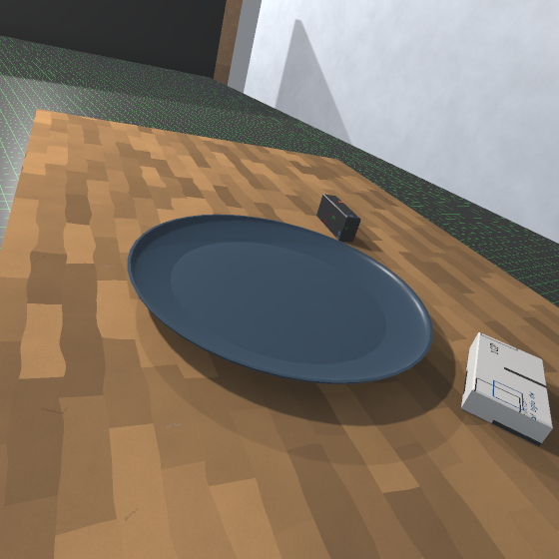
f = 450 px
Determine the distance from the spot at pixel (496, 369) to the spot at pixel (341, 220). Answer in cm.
19.9cm.
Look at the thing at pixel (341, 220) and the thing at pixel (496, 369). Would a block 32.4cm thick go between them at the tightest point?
Nope.
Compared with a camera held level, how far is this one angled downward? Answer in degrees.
27°.
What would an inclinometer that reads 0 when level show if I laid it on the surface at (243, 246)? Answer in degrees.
1°.
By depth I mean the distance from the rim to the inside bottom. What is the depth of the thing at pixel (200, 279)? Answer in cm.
1.1cm.
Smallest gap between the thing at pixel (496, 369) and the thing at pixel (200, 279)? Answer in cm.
2.6cm.
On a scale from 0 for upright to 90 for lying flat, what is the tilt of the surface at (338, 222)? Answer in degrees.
0°.
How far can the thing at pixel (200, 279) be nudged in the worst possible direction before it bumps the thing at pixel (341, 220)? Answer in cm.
3.7cm.
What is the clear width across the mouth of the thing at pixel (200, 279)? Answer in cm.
19.3cm.
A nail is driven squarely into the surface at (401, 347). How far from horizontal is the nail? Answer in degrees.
71°.
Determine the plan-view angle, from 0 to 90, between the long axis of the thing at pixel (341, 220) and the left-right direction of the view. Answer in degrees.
72°.
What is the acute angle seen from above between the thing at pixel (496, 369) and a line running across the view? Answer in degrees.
64°.
